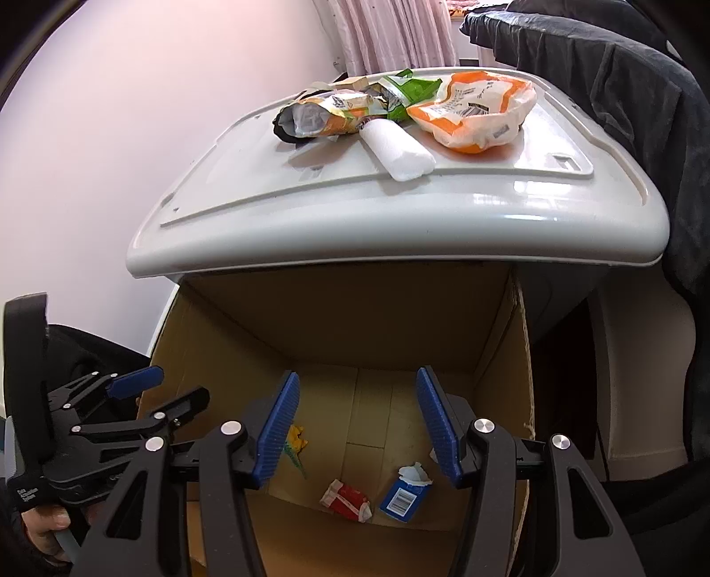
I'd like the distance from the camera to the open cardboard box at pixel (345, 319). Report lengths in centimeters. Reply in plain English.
Close to 30.5 cm.
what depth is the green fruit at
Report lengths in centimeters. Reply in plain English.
I can't answer that: there isn't a green fruit in the photo.
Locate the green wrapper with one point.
(405, 90)
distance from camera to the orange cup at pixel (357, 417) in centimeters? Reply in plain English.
I can't tell, because I don't see any orange cup.
